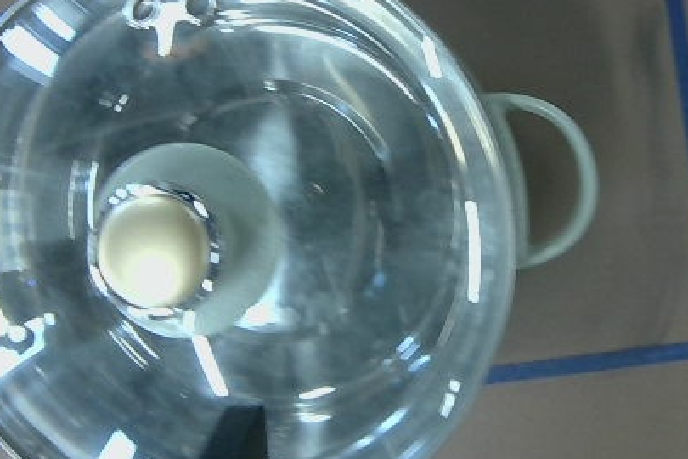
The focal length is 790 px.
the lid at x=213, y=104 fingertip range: 23.3 centimeters
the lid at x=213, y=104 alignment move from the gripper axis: 11.5 centimeters to the left, 5.0 centimeters up
